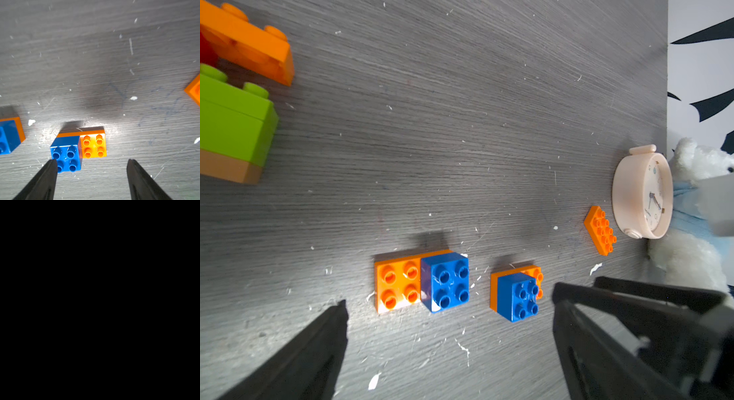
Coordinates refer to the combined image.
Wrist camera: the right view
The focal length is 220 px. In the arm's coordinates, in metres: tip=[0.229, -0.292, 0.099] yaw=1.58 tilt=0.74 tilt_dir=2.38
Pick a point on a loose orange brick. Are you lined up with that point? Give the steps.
Loose orange brick: at (600, 231)
Spot straight below the gripper: (390, 274)
Error right in the picture ≈ 0.289 m
Error up in the picture ≈ 0.008 m
Picture right, in the arm's axes = (cos(yaw), sin(yaw)) = (cos(1.58), sin(1.58)) = (-0.009, 1.000)
Picture up, in the arm's axes = (-sin(yaw), cos(yaw)) = (-1.000, -0.009)
Move = error right × picture right + error up × picture up = 0.289 × (-0.009, 1.000) + 0.008 × (-1.000, -0.009) = (-0.011, 0.289) m
Target = tip + move = (0.229, -0.292) + (-0.011, 0.289) = (0.218, -0.003) m
Distance to move = √((-0.011)² + 0.289²) = 0.289 m
Lined up (within 0.02 m)? 0.289 ≥ 0.02, so no
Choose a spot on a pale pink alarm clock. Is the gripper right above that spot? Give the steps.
Pale pink alarm clock: at (640, 198)
Spot straight below the gripper: (390, 274)
Error right in the picture ≈ 0.346 m
Error up in the picture ≈ 0.050 m
Picture right, in the arm's axes = (cos(yaw), sin(yaw)) = (cos(1.58), sin(1.58)) = (-0.009, 1.000)
Picture up, in the arm's axes = (-sin(yaw), cos(yaw)) = (-1.000, -0.009)
Move = error right × picture right + error up × picture up = 0.346 × (-0.009, 1.000) + 0.050 × (-1.000, -0.009) = (-0.053, 0.346) m
Target = tip + move = (0.229, -0.292) + (-0.053, 0.346) = (0.176, 0.054) m
Distance to move = √((-0.053)² + 0.346²) = 0.350 m
Lined up (within 0.02 m)? 0.350 ≥ 0.02, so no
